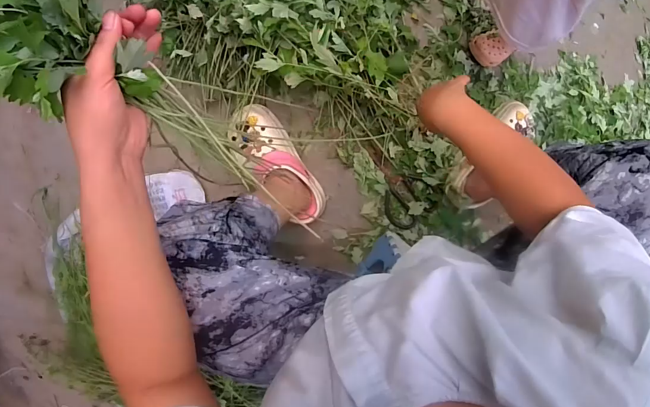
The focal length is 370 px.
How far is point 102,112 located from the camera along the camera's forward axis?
0.657ft

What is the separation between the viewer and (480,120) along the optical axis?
0.376 metres

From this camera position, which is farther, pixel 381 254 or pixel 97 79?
pixel 381 254

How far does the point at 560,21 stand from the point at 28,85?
594 mm

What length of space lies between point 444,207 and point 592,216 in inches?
19.45

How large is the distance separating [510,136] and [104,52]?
0.384 m

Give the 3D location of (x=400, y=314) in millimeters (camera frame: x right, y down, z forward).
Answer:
(54, 82, 255)

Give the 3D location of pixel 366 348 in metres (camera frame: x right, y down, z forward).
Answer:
(0.030, 0.107, 0.252)

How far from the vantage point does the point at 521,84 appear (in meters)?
0.702

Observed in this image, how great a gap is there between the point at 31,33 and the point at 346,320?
0.992 ft

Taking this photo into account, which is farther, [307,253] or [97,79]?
[307,253]

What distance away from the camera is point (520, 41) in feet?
1.522

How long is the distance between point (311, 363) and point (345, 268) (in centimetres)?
51.7

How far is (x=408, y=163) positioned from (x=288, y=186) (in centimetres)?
26.1

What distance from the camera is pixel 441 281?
0.885ft

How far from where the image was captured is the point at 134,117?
230 mm

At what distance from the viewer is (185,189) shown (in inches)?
28.54

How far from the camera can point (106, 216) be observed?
220mm

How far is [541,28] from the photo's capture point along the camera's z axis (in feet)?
1.340

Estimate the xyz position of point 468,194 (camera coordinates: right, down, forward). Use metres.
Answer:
(0.288, -0.010, 0.700)
